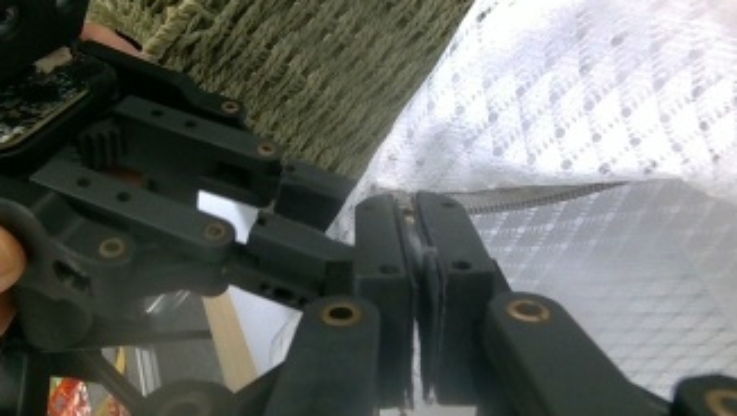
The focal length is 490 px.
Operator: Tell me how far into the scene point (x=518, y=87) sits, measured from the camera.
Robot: Approximately 12.9 cm
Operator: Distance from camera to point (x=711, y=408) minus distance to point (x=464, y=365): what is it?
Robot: Approximately -2.5 cm
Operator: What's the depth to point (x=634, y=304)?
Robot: Approximately 16.3 cm
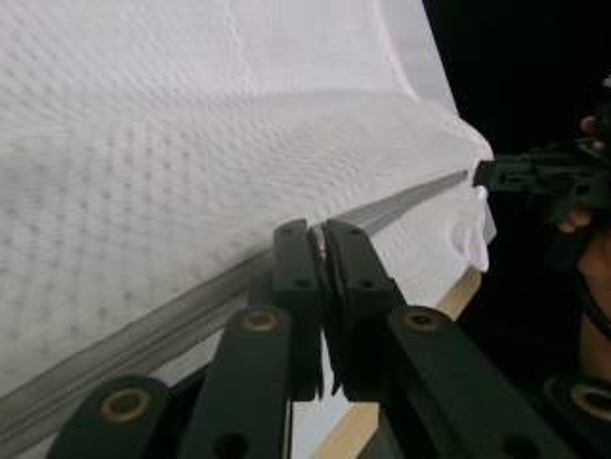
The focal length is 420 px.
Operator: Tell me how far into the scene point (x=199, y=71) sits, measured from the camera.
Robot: Approximately 19.7 cm
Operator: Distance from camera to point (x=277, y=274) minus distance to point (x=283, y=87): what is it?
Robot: Approximately -15.5 cm
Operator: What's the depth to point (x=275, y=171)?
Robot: Approximately 18.9 cm
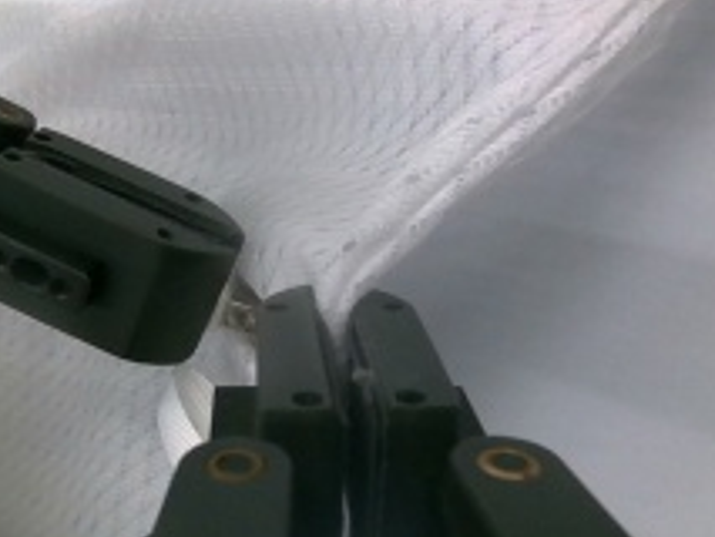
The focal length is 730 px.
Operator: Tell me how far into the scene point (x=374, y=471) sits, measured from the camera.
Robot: Approximately 8.0 cm
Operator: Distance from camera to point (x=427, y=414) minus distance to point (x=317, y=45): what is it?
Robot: Approximately -11.5 cm
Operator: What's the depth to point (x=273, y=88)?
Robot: Approximately 19.8 cm
